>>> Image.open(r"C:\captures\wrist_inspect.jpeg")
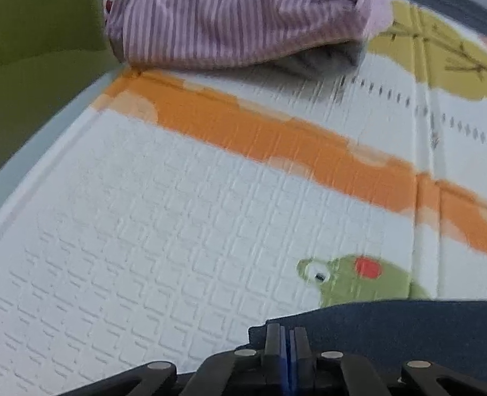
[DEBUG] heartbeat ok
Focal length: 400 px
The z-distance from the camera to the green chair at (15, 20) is 81 cm.
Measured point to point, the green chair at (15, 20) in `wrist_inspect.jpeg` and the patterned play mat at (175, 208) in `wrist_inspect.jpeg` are 89 cm apart.
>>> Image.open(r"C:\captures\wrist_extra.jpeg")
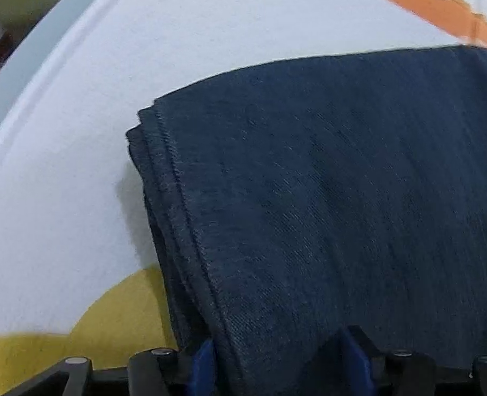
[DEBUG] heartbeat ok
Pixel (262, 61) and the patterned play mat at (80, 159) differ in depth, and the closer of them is the patterned play mat at (80, 159).
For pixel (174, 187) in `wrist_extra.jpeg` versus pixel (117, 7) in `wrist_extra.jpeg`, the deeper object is pixel (117, 7) in `wrist_extra.jpeg`.
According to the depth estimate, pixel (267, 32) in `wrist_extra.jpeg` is 26 cm from the camera.
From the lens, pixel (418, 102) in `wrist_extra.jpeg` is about 18 cm away.
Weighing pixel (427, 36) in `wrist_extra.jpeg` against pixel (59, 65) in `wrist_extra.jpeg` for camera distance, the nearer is pixel (59, 65) in `wrist_extra.jpeg`.
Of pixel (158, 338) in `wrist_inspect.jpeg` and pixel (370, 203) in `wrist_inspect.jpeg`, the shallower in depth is pixel (158, 338) in `wrist_inspect.jpeg`.
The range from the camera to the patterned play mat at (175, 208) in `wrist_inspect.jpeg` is 26 cm.
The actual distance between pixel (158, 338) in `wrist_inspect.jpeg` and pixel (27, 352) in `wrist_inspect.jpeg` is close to 8 cm.
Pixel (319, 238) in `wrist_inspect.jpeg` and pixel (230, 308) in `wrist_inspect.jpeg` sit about 8 cm from each other.
